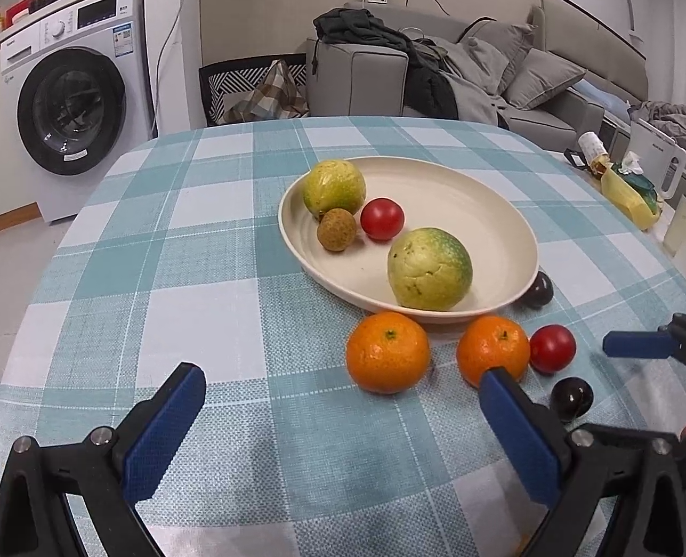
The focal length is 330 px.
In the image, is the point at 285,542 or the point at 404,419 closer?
the point at 285,542

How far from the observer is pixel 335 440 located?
141 mm

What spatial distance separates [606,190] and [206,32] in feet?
5.512

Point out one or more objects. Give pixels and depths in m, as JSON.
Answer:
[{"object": "small brown fruit", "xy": [337, 229], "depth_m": 0.215}]

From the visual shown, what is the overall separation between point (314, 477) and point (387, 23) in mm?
1726

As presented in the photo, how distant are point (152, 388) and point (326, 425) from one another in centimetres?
9.6

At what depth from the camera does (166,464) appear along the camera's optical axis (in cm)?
7.4

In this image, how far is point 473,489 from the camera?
0.122 meters

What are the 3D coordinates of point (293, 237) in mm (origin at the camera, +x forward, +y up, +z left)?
(223, 28, 34)

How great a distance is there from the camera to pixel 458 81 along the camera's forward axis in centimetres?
97.0

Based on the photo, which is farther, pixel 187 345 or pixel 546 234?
pixel 546 234

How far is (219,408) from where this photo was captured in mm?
147

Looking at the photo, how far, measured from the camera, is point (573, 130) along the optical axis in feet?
3.823

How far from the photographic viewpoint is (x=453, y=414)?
152 millimetres

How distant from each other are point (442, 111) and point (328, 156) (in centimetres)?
78.5

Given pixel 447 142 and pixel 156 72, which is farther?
pixel 156 72

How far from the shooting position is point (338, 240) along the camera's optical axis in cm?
21.8

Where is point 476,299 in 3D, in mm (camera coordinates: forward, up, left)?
(206, -14, -89)
